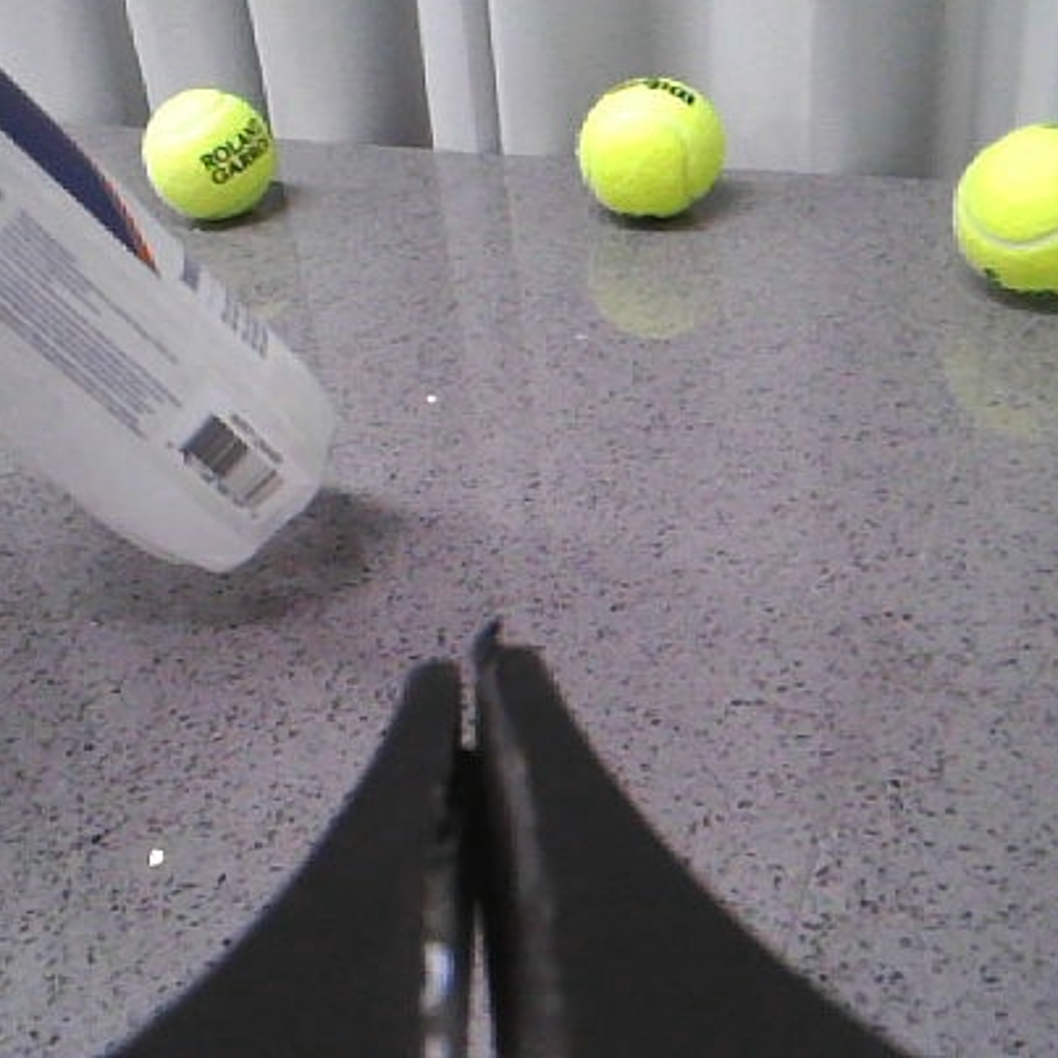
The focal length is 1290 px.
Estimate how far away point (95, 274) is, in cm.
32.7
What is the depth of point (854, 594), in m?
0.377
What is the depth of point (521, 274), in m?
0.596
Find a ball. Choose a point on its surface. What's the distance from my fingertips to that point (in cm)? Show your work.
Where the fingertips would meet: at (486, 752), depth ≈ 11.7 cm
Ball: at (1048, 211), depth ≈ 48.4 cm
Forward = object depth − fingertip depth = 48.4 − 11.7 = 36.7 cm
Right of the fingertips ≈ 21.8 cm
Down from the fingertips ≈ -10.1 cm
Distance = √(forward² + right² + down²) = √(36.7² + 21.8² + (-10.1)²) = 43.9 cm
